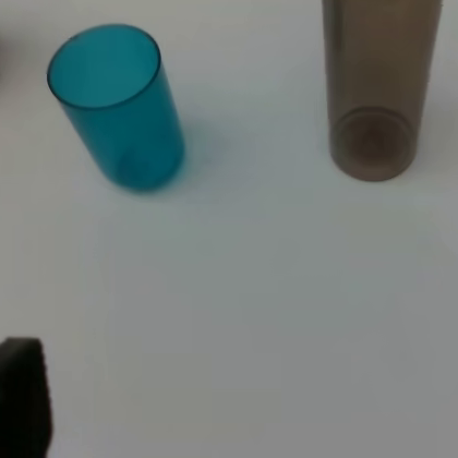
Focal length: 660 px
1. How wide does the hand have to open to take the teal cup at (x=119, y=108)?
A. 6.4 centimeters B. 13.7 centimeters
A.
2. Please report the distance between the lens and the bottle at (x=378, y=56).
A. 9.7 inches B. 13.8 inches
B.
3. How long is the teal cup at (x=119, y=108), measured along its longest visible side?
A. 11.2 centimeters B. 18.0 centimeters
A.
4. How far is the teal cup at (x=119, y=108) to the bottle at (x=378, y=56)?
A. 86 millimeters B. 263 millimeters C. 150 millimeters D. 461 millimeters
C.
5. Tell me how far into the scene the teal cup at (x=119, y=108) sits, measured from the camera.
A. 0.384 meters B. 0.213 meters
A.
